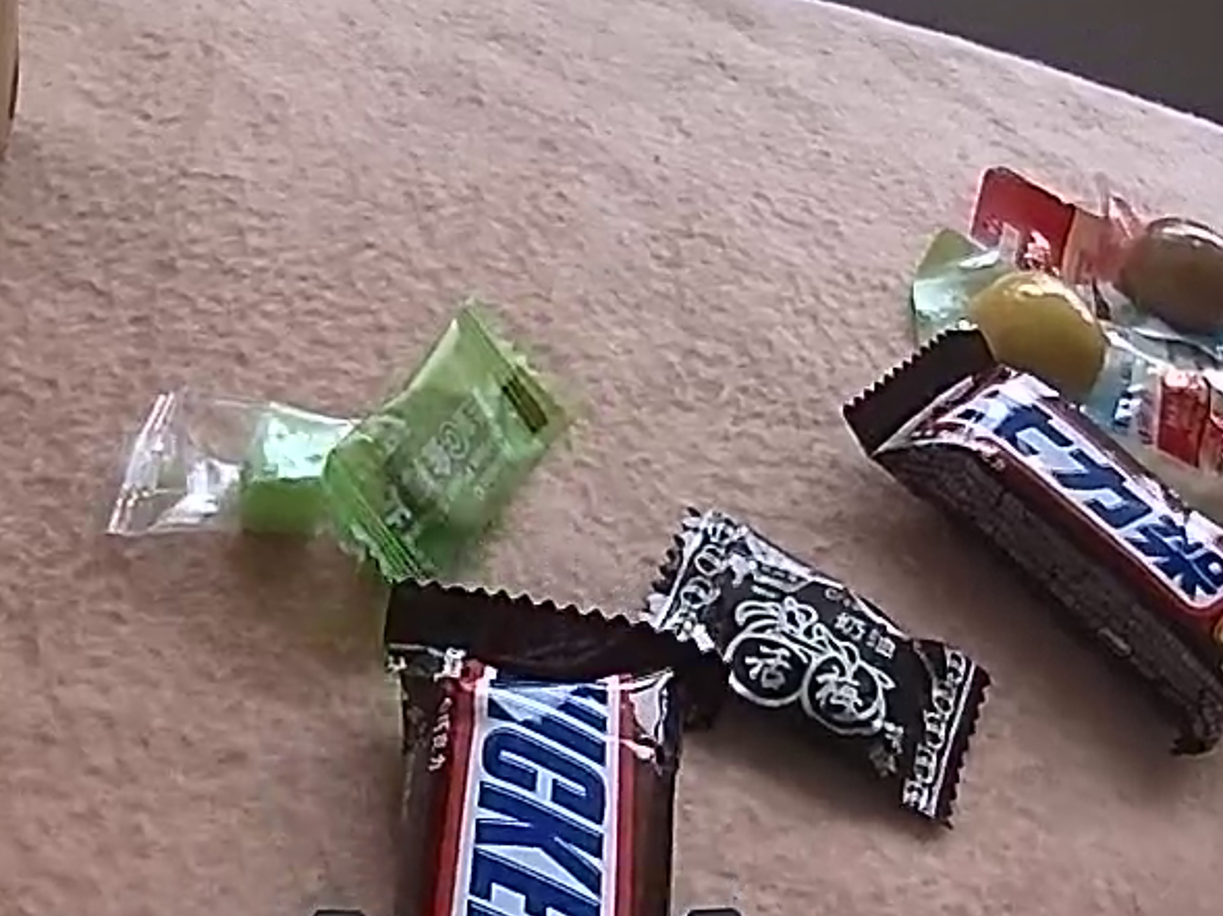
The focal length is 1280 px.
- breadth of the green candy @ <451, 443>: 2.2 centimeters.
